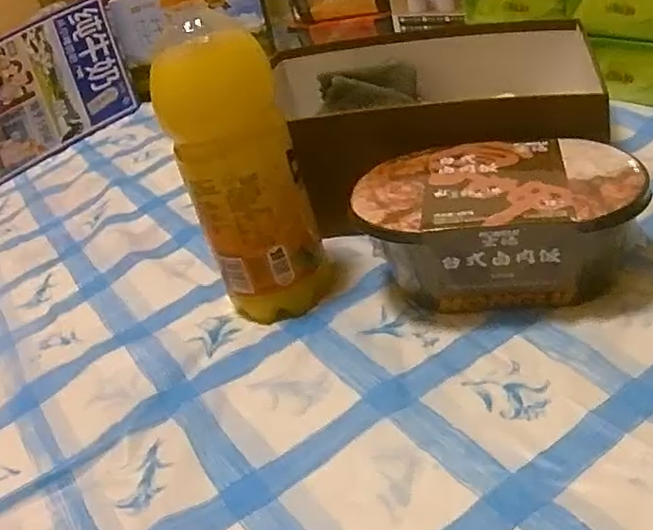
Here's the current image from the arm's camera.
which is deeper the dark folded cloth near (362, 86) or point (135, 127) That would be point (135, 127).
How far is the bed near (424, 479) from where the picture was taken? It's 39.4 cm away.
Compute the depth of point (256, 124) in camera coordinates. It's about 49.7 cm away.
